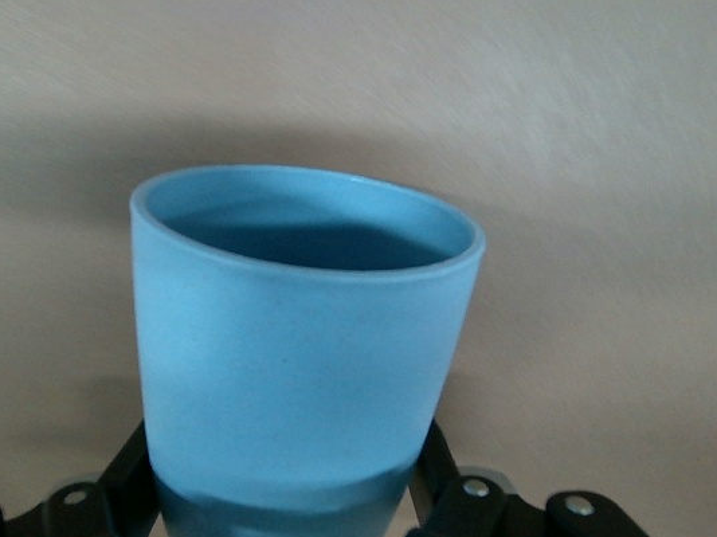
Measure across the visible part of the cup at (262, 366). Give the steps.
Physical size ~ 6.9 cm
Edges: (140, 366), (449, 366)
Apparent size = 449 - 140 = 309 px
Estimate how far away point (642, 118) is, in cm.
15.1
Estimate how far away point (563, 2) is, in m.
0.15
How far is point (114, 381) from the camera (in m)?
0.18
